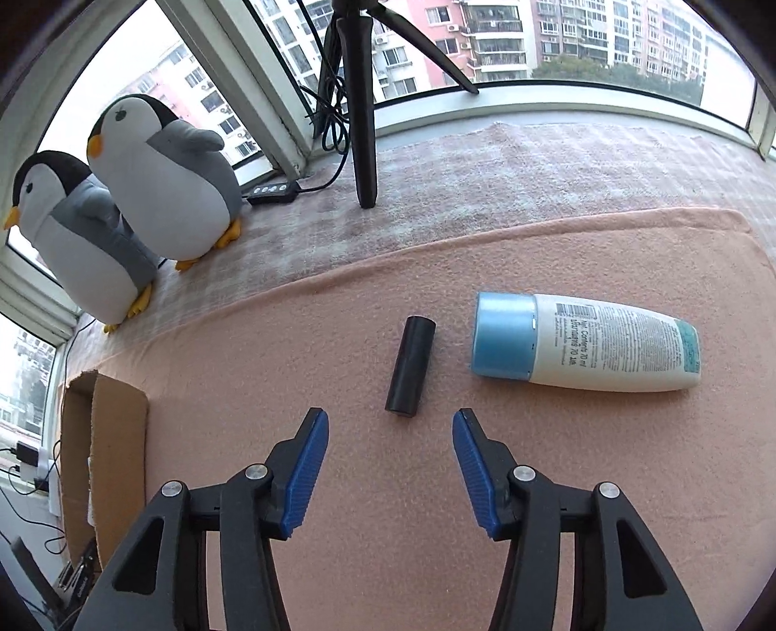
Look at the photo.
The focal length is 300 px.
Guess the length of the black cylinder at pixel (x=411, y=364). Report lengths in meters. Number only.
0.05

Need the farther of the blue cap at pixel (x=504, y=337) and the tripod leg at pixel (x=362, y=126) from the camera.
tripod leg

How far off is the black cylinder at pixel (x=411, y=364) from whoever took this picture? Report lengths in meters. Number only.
0.15

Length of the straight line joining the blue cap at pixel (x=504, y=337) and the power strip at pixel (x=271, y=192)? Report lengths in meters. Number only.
0.27

